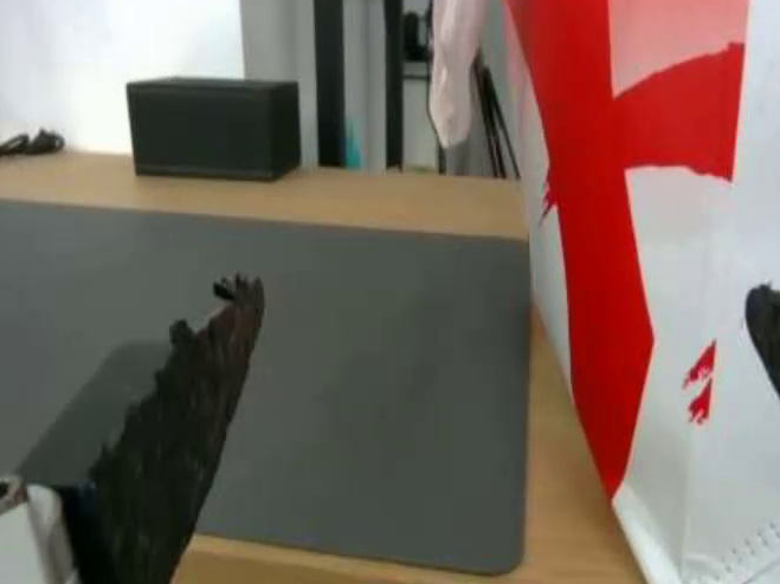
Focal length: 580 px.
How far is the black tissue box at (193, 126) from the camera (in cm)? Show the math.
Physical span ~ 22.6 cm
Edge pixels: (130, 124), (298, 131)
Span in the image = sqrt((298 - 130)**2 + (131 - 124)**2) = 168 px
Distance from the camera = focal length * physical span / span in the image = 580 * 22.6 / 168 = 78.0 cm
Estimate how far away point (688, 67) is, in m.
0.193
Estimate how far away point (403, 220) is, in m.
0.678
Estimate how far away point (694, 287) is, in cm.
20.9
